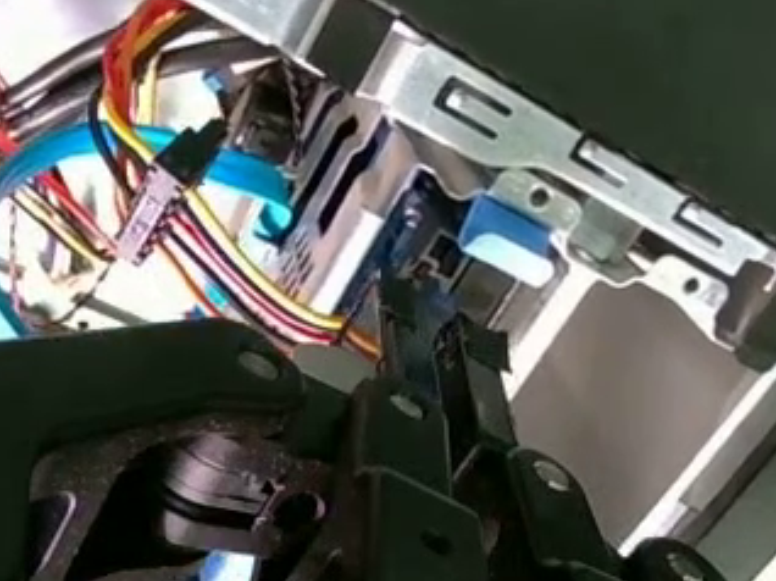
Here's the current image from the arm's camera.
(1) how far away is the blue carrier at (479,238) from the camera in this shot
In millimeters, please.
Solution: Its depth is about 167mm.
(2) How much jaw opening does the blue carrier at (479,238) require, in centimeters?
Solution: About 1.1cm, judging by the image.
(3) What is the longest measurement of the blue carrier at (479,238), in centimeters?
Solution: It measures roughly 1.8cm.
